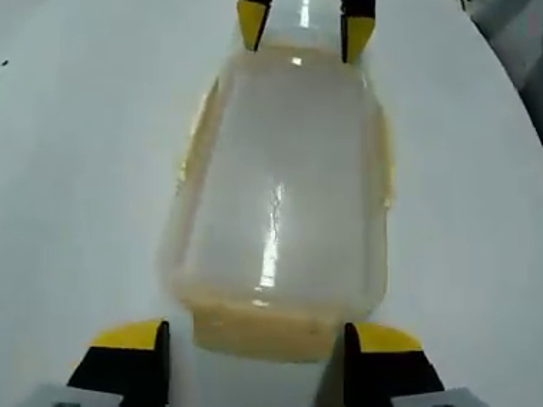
(1) Find the distance between the spot at <363, 154> and the camera. Answer in cm. No need to be exact. Answer in JSON.
Solution: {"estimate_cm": 18}
(2) need distance the spot at <374, 311> to the spot at <78, 106>
Answer in cm. No need to be exact. Answer in JSON.
Solution: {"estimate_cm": 24}
(3) If you stretched a string from the spot at <400, 248> straight to the spot at <131, 80>, how long would it be (cm)? No need to be exact. Answer in JSON.
Solution: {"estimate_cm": 22}
(4) What depth would a depth sensor at the camera report for the spot at <78, 106> (cm)? No need to be exact. Answer in JSON.
Solution: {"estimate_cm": 19}
(5) Tell me the distance from the viewpoint to the spot at <374, 311>. Answer in cm. No need to be exact. Answer in JSON.
Solution: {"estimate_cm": 14}
